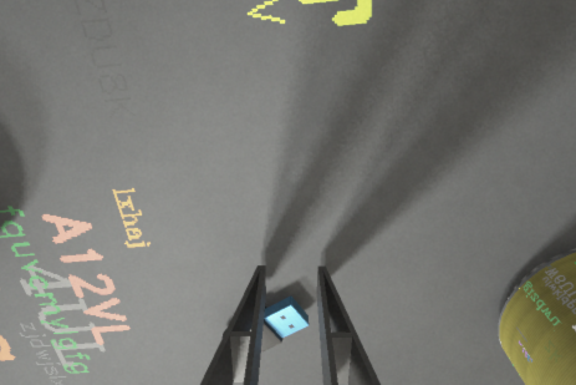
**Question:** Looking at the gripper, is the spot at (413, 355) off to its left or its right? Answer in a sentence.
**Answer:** In the photo, the spot at (413, 355) is found to the right of the gripper.

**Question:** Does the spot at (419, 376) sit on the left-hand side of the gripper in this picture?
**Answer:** no

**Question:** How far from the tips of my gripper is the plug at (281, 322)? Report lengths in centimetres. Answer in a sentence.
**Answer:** The plug at (281, 322) lies roughly 1.7 centimetres from the fingertips.

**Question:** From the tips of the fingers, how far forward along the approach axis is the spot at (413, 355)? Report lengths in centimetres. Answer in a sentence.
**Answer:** Measured along the approach axis, the fingertips are short of the spot at (413, 355) by 0.5 centimetres.

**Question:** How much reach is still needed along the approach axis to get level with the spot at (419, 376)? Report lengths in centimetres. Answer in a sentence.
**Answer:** Along the tool axis, the spot at (419, 376) sits beyond the tool tip by 0.5 centimetres.

